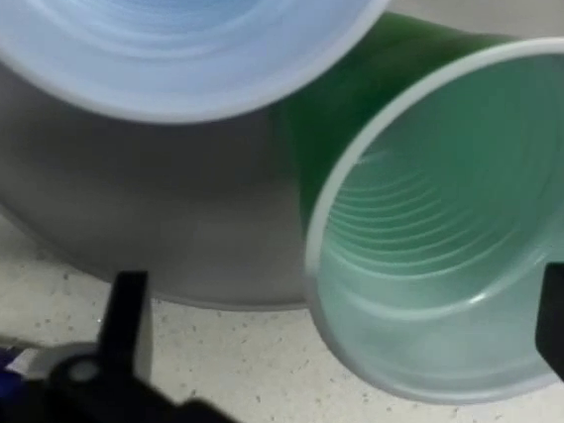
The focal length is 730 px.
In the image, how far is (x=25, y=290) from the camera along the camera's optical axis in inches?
11.19

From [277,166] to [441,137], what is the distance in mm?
65

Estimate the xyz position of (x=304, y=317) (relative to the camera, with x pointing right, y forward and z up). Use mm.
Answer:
(9, 312, -45)

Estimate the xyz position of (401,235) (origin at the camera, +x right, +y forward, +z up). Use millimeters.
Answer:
(36, 228, -7)

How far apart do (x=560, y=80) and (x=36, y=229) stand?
0.184m

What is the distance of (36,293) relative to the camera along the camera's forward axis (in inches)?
11.24

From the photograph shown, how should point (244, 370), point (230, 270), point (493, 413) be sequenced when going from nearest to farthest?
1. point (230, 270)
2. point (244, 370)
3. point (493, 413)

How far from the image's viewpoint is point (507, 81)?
20.6 centimetres

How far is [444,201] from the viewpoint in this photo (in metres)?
0.231

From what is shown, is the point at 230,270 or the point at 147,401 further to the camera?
the point at 230,270

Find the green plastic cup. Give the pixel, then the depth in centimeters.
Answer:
(492,204), 21.8 centimeters

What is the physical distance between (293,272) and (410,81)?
158 millimetres

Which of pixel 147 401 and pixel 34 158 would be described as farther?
pixel 34 158

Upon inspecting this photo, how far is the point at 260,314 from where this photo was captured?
0.307m

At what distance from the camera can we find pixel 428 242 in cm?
22.3

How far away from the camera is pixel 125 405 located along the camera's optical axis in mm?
102

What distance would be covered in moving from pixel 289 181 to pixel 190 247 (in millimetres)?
46

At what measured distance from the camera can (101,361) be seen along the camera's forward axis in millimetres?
117
